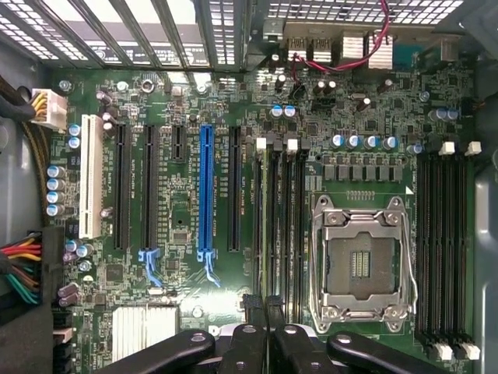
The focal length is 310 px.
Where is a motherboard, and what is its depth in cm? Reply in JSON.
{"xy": [305, 188], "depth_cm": 23.2}
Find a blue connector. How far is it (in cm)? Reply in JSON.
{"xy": [206, 178], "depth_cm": 22.3}
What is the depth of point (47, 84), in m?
0.225
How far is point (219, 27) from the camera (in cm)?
17.0
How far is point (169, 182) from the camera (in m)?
0.228
